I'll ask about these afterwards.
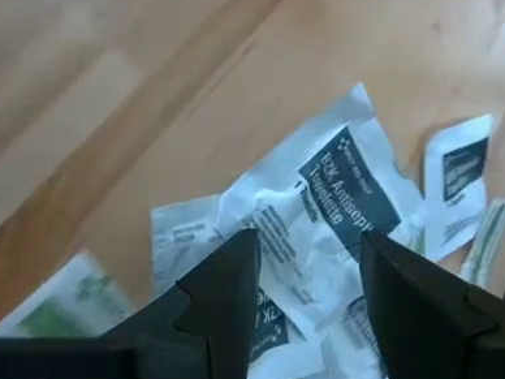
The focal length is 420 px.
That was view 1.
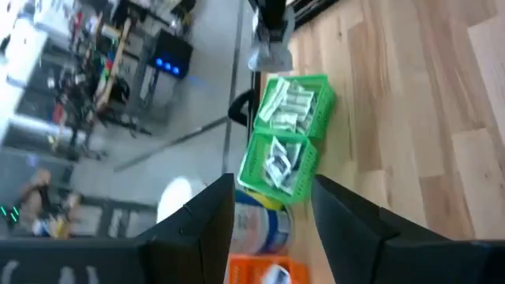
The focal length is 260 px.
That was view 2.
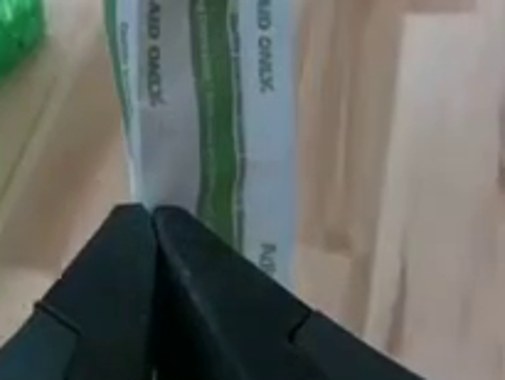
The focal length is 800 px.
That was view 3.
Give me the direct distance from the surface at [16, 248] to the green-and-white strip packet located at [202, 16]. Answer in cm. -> 28.7cm.
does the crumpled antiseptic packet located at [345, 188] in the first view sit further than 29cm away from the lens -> No.
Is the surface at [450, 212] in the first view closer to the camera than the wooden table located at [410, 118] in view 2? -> Yes.
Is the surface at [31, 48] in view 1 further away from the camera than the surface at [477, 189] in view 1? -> No.
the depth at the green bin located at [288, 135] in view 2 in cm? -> 44.9cm.
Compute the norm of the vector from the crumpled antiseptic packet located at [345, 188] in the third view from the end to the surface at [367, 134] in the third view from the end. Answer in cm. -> 1.9cm.
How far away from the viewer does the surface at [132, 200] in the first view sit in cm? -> 9.1cm.
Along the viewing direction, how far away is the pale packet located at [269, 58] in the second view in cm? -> 21.0cm.
